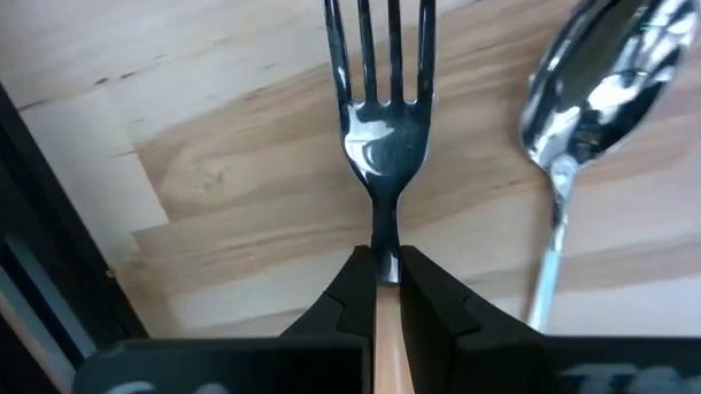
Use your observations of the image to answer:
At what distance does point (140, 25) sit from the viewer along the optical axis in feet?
0.353

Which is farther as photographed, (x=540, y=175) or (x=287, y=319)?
(x=287, y=319)

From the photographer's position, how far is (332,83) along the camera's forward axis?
0.359 ft

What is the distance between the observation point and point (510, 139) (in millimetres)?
111

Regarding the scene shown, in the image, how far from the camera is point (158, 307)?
0.486 ft

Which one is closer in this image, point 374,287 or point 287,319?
point 374,287

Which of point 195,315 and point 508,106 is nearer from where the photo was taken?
point 508,106

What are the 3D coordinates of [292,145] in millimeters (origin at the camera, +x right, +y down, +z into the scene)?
(-18, -16, 118)

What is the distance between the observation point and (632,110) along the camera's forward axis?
9.4cm

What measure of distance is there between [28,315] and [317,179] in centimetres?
11.2

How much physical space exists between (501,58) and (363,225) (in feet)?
0.214

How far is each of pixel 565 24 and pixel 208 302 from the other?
149 mm

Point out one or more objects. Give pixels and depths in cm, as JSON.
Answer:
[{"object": "spoon", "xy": [595, 82], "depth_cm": 9.2}, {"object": "fork", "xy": [379, 125], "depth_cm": 9.6}]

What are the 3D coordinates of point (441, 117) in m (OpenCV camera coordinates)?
(0.027, -0.023, 0.110)

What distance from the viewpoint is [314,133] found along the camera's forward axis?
11.5 centimetres

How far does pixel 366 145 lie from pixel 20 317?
13.7cm

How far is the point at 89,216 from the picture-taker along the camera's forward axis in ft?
0.440

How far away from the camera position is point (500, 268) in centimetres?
12.8
